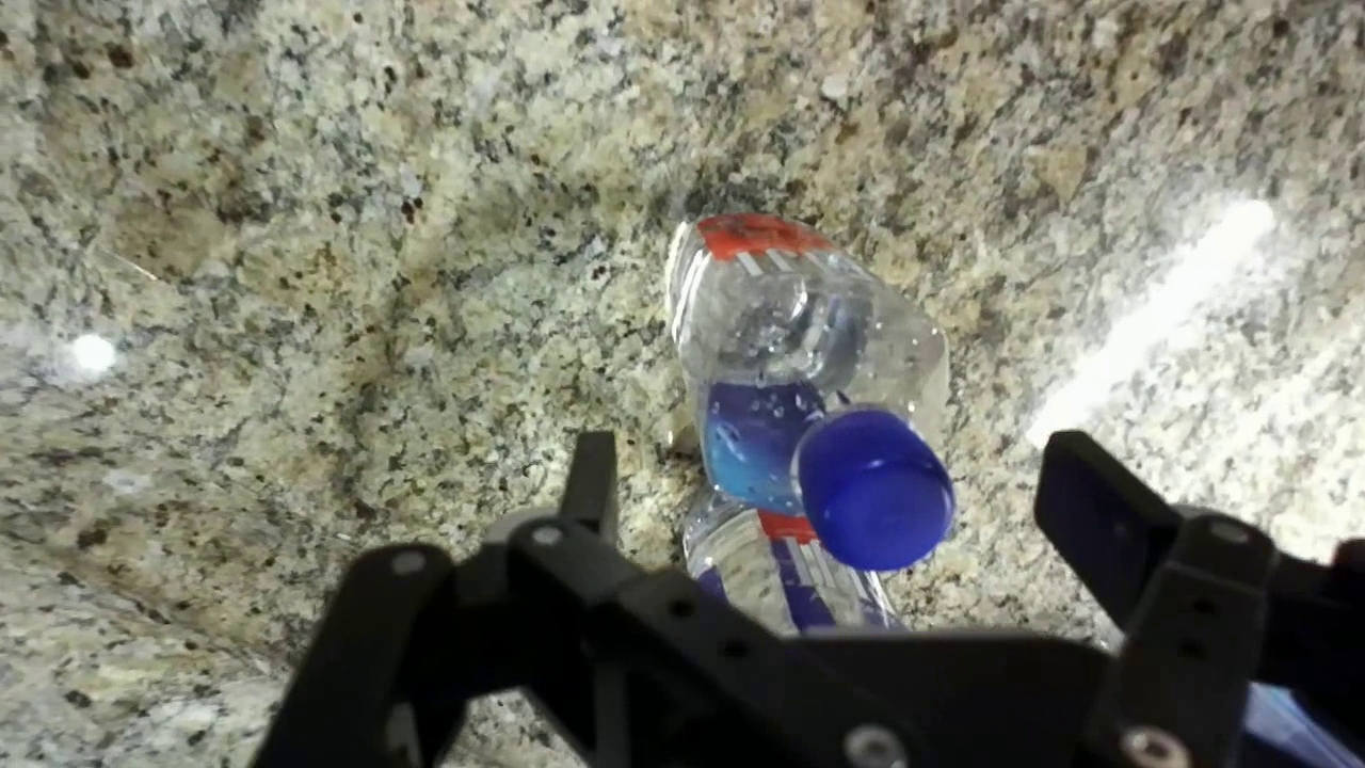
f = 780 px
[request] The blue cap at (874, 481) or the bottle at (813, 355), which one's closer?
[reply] The blue cap.
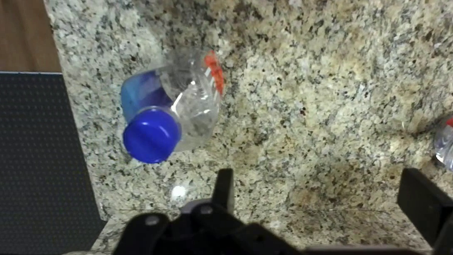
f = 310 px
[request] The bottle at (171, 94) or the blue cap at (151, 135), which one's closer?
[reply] The blue cap.
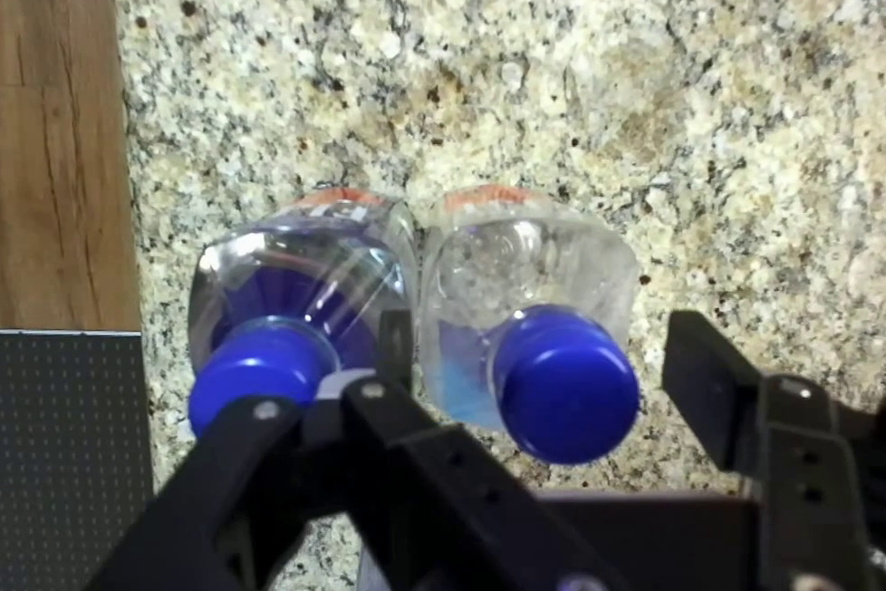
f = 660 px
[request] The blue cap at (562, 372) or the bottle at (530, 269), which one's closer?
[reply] The blue cap.
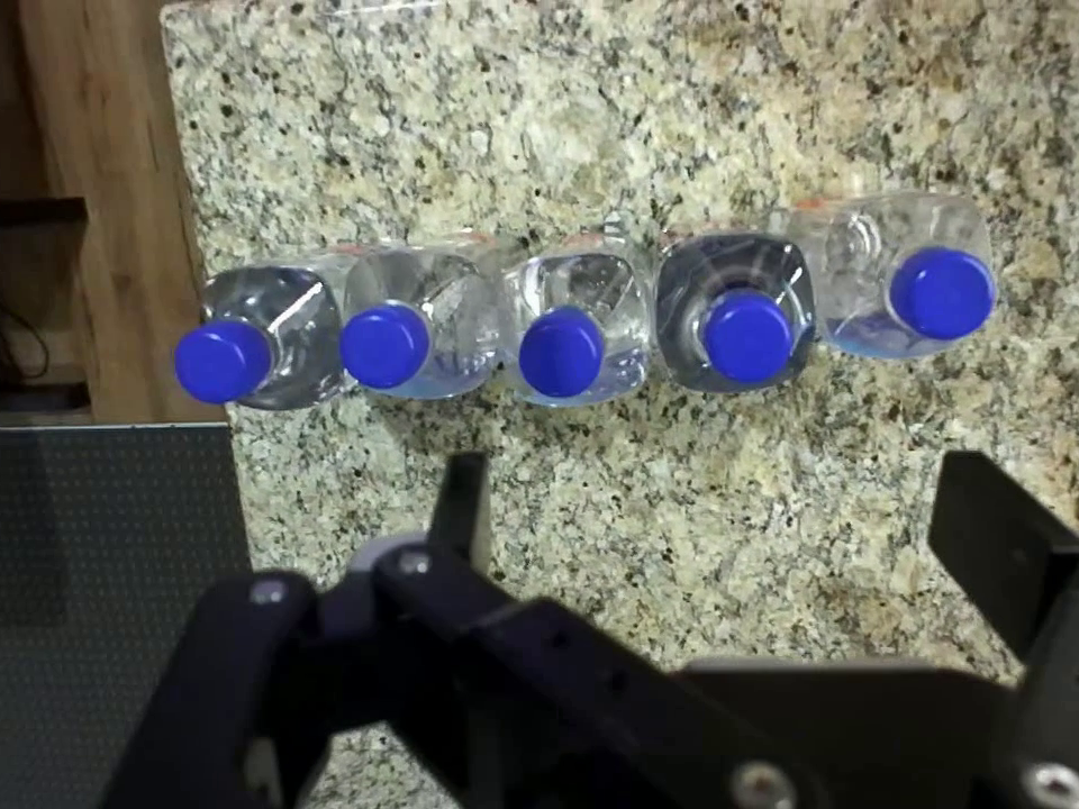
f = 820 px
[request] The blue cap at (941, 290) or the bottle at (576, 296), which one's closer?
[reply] The blue cap.
